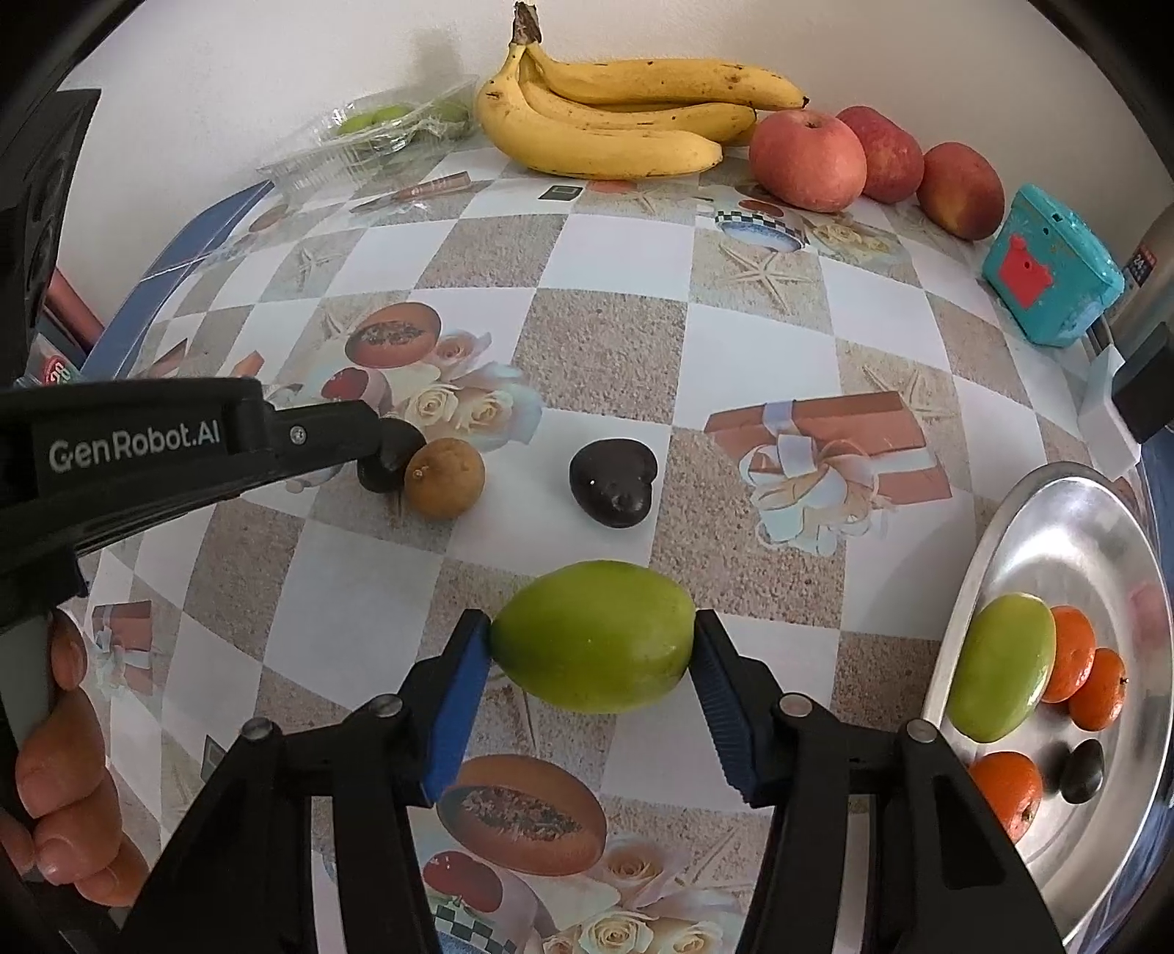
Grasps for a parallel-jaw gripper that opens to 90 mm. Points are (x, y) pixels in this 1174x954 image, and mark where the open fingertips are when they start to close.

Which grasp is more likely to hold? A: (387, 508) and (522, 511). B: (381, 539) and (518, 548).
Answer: A

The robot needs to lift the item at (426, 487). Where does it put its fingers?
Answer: [[401, 539], [508, 441]]

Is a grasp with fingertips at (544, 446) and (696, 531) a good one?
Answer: Yes

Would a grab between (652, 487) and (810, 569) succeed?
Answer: No

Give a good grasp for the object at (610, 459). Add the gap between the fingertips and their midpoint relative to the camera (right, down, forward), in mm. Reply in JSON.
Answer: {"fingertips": [[540, 495], [689, 485]], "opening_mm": 48, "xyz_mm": [10, -5, 142]}

